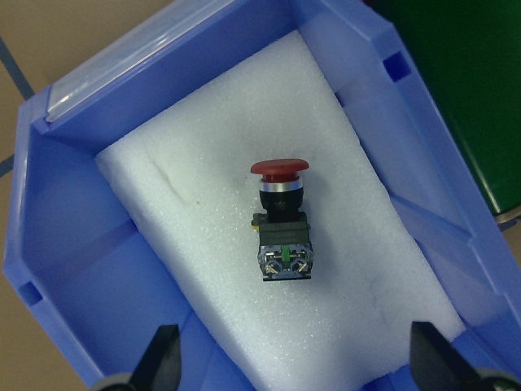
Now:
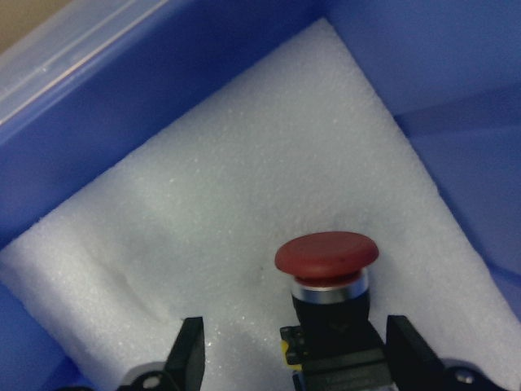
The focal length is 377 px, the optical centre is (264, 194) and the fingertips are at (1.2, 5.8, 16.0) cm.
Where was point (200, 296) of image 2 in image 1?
[209, 190]
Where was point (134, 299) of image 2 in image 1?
[171, 188]
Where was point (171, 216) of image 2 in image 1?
[196, 141]
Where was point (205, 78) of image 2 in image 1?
[222, 62]
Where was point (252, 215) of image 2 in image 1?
[243, 145]
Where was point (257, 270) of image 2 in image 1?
[243, 178]
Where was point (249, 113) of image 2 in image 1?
[247, 84]
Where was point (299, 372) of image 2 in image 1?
[257, 231]
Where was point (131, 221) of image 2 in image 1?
[174, 141]
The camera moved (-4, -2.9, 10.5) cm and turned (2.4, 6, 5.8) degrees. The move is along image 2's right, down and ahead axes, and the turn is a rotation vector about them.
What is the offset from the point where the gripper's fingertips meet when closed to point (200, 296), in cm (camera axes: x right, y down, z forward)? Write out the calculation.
In image 1: (209, 190)
Lens distortion: small
Corrected for the turn = (209, 190) rotated by (-2.4, -6, -5.8) degrees = (169, 214)
Parallax in y = 214 - 296 = -82 px
Pixels from centre = 214 - 194 = 20 px
Depth = (focal length * move down - pixels from centre * move ahead) / parallax = (377 * (-2.9) - 20 * 10.5) / (-82) = (-1093.3 - 210) / (-82) = -1303.3 / (-82) = 15.9 cm
Right of the camera = (x - centre x) * depth / focal length = (200 - 264) * 15.9 / 377 = -2.7 cm
Down from the camera = (y - centre y) * depth / focal length = (296 - 194) * 15.9 / 377 = 4.3 cm
From the fingertips = (right, down, depth) - fingertips = (-2.7, 4.3, 15.9) - (1.2, 5.8, 16.0) = (-3.9, -1.5, -0.1) cm
Is that point where the fingertips would close? maybe
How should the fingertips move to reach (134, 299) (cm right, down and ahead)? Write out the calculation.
In image 1: (171, 188)
Lens distortion: small
Corrected for the turn = (171, 188) rotated by (-2.4, -6, -5.8) degrees = (128, 216)
Parallax in y = 216 - 299 = -83 px
Pixels from centre = 216 - 194 = 22 px
Depth = (focal length * move down - pixels from centre * move ahead) / parallax = (377 * (-2.9) - 22 * 10.5) / (-83) = (-1093.3 - 231) / (-83) = -1324.3 / (-83) = 16.0 cm
Right of the camera = (x - centre x) * depth / focal length = (134 - 264) * 16.0 / 377 = -5.5 cm
Down from the camera = (y - centre y) * depth / focal length = (299 - 194) * 16.0 / 377 = 4.5 cm
From the fingertips = (right, down, depth) - fingertips = (-5.5, 4.5, 16.0) - (1.2, 5.8, 16.0) = (-6.7, -1.3, 0.0) cm
Is that point where the fingertips would close? no
